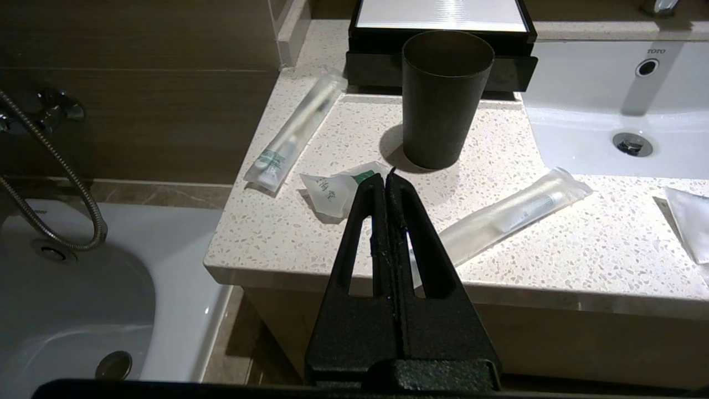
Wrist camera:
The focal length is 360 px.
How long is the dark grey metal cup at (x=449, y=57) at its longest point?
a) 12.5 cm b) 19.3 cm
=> a
